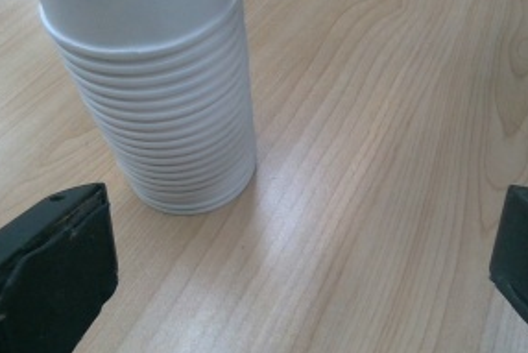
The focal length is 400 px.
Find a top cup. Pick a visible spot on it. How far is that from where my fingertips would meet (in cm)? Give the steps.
Where the fingertips would meet: at (312, 231), depth ~ 11.4 cm
Top cup: at (122, 17), depth ~ 12.0 cm
Ahead = object depth - fingertip depth = 12.0 - 11.4 = 0.6 cm
Right of the fingertips ~ -5.7 cm
Down from the fingertips ~ -6.4 cm
Straight-line distance = sqrt(ahead**2 + right**2 + down**2) = sqrt(0.6**2 + (-5.7)**2 + (-6.4)**2) = 8.6 cm
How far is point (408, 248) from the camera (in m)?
0.197
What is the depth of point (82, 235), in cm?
7.5
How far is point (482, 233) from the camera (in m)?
0.201
